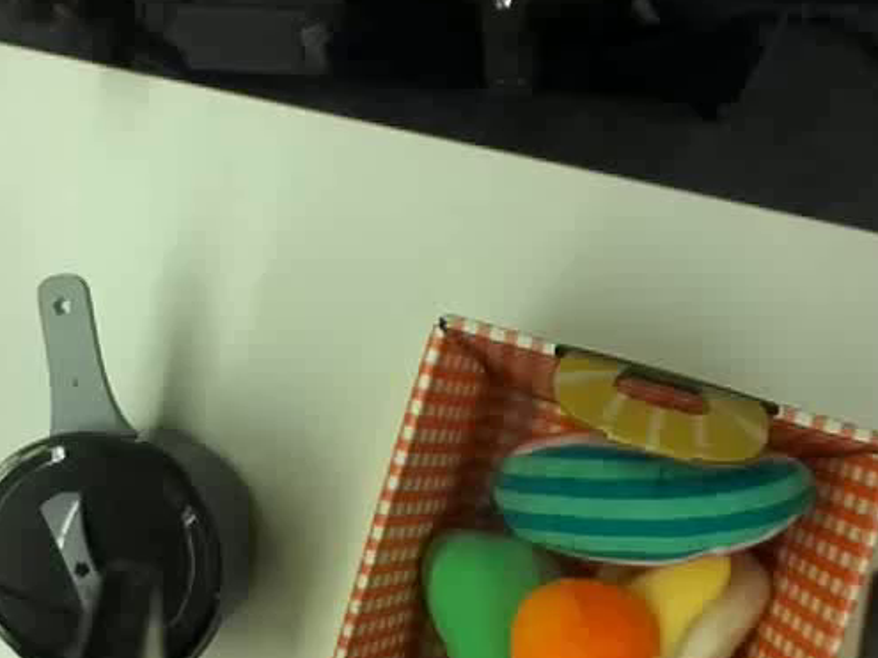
Moving the green striped plush at pixel (x=653, y=499) toward the smaller orange plush at pixel (x=584, y=651): up or down, as seen in the picture? Answer: down
Is the green striped plush at pixel (x=653, y=499) wider than a width of 100mm? Answer: no
What horizontal direction, left or right, takes the green pear-like plush at pixel (x=481, y=612) to the green striped plush at pixel (x=653, y=499) in this picture? Answer: right
From the green pear-like plush at pixel (x=481, y=612), in which camera directions and by how much does the smaller orange plush at pixel (x=584, y=651) lie? Left/right, up/down, forward/back please. (Unit: mm) Answer: 33mm to the right, then 10mm down, then 40mm back
